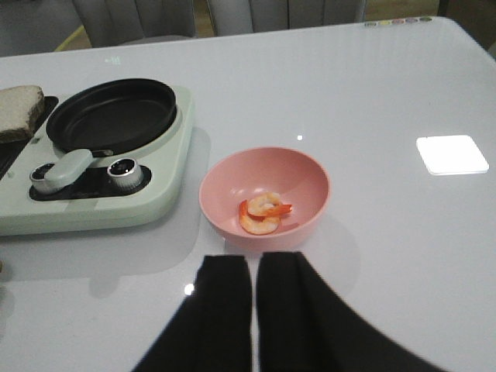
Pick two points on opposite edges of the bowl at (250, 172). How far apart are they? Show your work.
Actual size ≈ 12.5 cm
Opposite edges: (199, 199), (328, 199)
Apparent size = 328 − 199 = 129 px
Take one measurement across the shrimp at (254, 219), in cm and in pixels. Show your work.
Actual size ≈ 4.5 cm
Opposite edges: (238, 211), (274, 230)
Apparent size = √((274 − 238)² + (230 − 211)²) = 41 px
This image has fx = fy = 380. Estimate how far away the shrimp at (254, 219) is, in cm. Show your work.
Depth = focal length × actual size / apparent size = 380 × 4.5 / 41 = 41.7 cm
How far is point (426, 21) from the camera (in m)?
0.787
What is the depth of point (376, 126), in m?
0.534
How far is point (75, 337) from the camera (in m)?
0.347
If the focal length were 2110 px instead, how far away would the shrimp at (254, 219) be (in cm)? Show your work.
Depth = focal length × actual size / apparent size = 2110 × 4.5 / 41 = 231.6 cm
